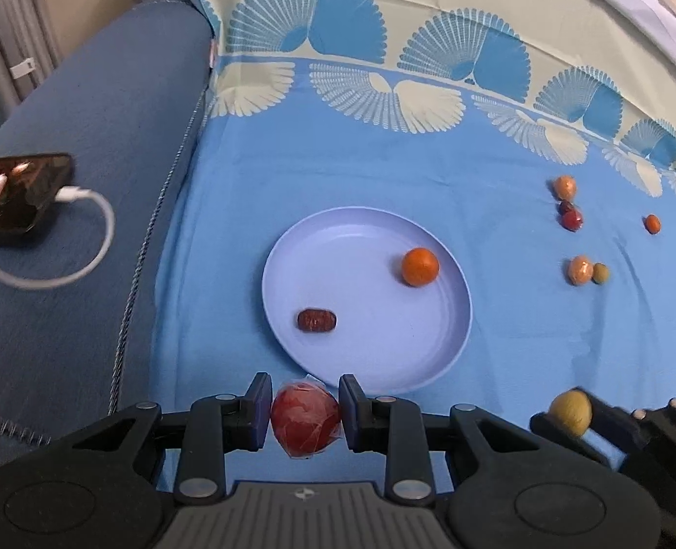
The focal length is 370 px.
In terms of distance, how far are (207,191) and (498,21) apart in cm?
58.2

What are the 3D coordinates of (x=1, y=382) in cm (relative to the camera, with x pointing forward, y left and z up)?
(12.9, 18.5, -5.7)

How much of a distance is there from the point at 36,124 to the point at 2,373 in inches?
8.80

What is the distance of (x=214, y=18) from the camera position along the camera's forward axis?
45.1 centimetres

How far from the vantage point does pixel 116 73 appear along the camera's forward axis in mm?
291

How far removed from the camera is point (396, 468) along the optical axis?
0.218ft

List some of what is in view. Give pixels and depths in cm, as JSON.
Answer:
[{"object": "yellow-green fruit", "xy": [569, 411], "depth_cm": 14.9}, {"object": "dark red date", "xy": [316, 320], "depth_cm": 31.0}, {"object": "pale blue plate", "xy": [416, 358], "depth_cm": 31.9}]

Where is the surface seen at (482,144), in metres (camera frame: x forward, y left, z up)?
(0.527, -0.234, 0.210)

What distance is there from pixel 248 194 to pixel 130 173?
155mm

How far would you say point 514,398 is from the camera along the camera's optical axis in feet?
1.01

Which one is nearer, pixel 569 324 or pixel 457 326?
pixel 457 326

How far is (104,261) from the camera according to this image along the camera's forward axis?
9.01 inches

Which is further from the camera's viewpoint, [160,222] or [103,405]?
[160,222]

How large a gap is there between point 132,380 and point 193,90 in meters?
0.38

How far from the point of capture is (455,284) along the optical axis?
0.35 meters

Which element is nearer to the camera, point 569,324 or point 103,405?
point 103,405

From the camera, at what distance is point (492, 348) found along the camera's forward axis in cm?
33.7

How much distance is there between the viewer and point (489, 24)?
1.629 feet
